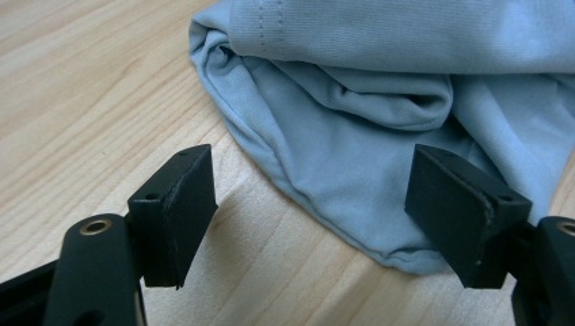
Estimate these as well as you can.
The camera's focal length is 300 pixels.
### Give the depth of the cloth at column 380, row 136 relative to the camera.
approx. 10.0 cm

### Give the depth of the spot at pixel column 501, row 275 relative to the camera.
approx. 6.4 cm

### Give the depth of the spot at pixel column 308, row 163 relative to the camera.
approx. 10.7 cm

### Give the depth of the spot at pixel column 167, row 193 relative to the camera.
approx. 6.7 cm

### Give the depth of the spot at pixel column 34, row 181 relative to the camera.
approx. 11.6 cm

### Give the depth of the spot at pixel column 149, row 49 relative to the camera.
approx. 14.9 cm

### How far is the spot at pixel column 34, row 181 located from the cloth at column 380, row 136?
approx. 13.4 cm

